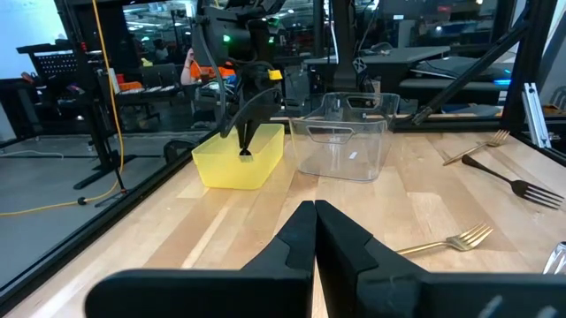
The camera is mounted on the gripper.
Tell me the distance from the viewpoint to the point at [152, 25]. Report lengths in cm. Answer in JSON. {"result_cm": 320.5}
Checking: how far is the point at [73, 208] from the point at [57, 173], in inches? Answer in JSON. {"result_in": 39.8}
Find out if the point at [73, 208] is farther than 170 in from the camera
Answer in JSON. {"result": false}
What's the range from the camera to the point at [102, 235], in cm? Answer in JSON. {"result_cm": 41.0}
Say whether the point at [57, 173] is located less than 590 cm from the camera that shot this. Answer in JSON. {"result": true}
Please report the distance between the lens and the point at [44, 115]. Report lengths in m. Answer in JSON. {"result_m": 3.691}
